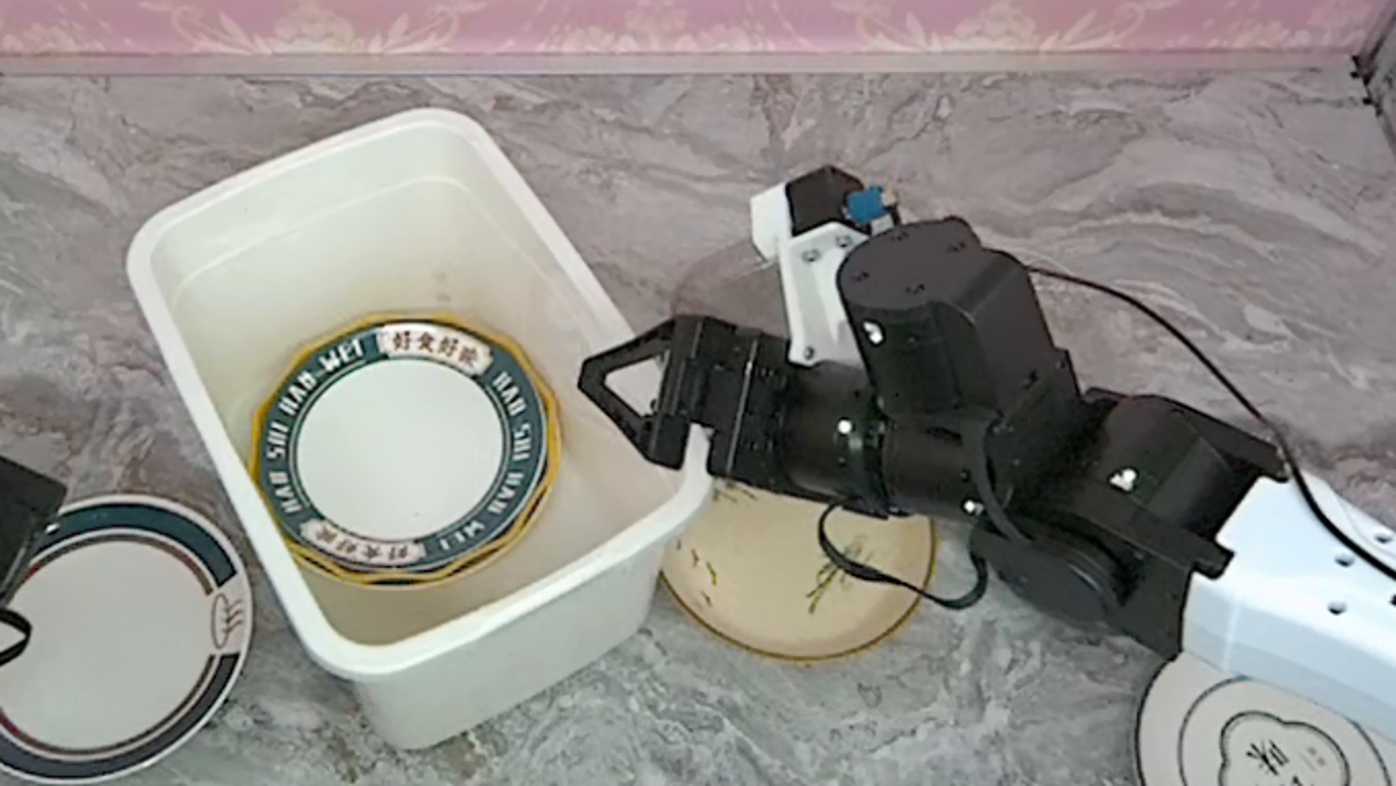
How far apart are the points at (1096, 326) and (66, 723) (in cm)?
72.3
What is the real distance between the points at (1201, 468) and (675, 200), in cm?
63.4
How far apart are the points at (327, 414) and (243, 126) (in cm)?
30.5
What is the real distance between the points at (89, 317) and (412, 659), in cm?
45.8
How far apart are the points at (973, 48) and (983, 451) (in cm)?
76.4
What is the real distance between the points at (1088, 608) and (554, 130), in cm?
71.6
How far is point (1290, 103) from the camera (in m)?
1.22
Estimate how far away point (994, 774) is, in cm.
87.9
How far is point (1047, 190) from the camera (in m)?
1.16
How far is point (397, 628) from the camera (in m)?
0.75
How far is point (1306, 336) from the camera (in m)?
1.08
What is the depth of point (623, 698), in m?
0.91
